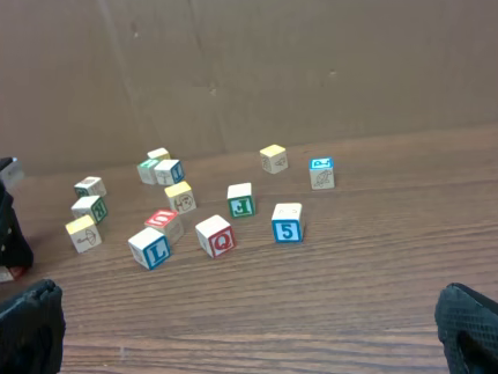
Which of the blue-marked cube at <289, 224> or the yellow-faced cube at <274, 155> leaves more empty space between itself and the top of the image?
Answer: the blue-marked cube
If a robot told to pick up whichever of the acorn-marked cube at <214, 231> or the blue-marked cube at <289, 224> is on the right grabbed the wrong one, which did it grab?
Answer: the acorn-marked cube
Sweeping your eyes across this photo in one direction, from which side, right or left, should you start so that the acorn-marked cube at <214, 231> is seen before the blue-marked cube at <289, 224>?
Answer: left
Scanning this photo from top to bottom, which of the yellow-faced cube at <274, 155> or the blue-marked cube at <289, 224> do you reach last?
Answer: the blue-marked cube
